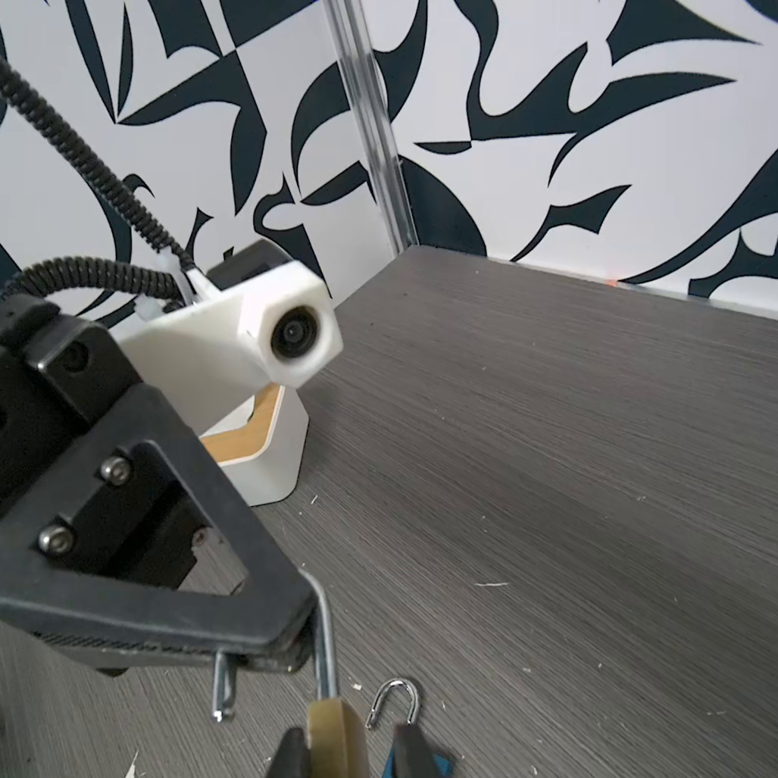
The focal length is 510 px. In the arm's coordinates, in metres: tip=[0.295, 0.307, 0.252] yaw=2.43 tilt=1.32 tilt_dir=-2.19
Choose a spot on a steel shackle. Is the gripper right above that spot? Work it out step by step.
Steel shackle: pixel (323, 638)
Where the gripper would land: (347, 751)
Offset right in the picture ~ -0.006 m
Offset up in the picture ~ 0.024 m
Picture right, in the arm's axes = (cos(yaw), sin(yaw)) = (cos(2.43), sin(2.43)) = (-0.757, 0.653)
Picture up, in the arm's axes = (-sin(yaw), cos(yaw)) = (-0.653, -0.757)
Move = offset right * picture right + offset up * picture up = -0.006 * (-0.757, 0.653) + 0.024 * (-0.653, -0.757) = (-0.011, -0.022) m
New position = tip + move = (0.295, 0.307) + (-0.011, -0.022) = (0.284, 0.285) m
Length of the move = sqrt((-0.011)**2 + (-0.022)**2) = 0.025 m
Lined up (within 0.02 m)? 0.025 >= 0.02, so no
